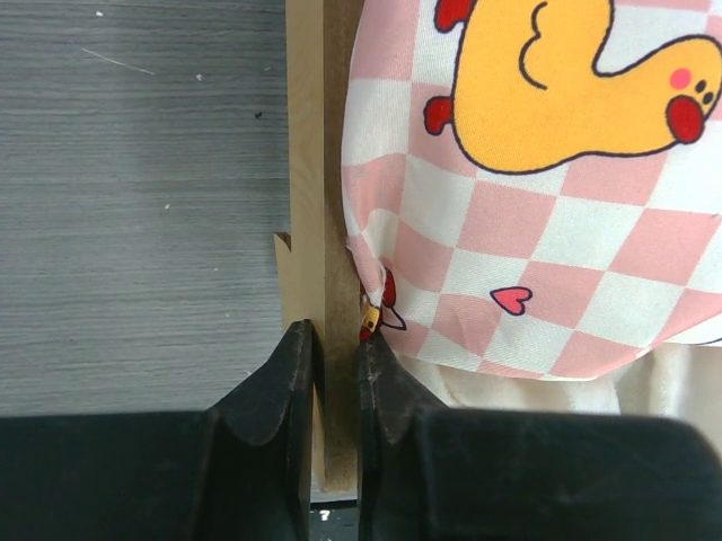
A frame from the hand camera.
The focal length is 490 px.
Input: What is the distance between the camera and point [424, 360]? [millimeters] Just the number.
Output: 145
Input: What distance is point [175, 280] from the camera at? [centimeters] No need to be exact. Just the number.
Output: 29
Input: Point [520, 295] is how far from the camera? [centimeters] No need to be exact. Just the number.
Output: 13
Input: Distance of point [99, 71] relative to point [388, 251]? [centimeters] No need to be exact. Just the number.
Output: 21
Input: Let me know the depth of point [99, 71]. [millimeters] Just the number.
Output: 249
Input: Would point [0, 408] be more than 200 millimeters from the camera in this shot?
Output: Yes
